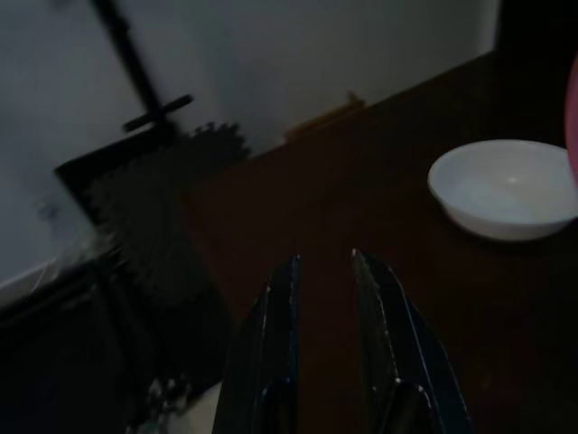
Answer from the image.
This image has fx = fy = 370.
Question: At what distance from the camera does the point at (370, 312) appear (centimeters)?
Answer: 8.4

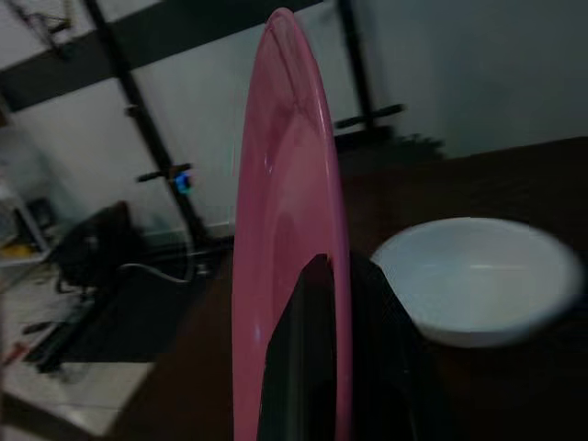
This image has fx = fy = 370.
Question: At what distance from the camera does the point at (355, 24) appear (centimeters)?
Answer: 110.5

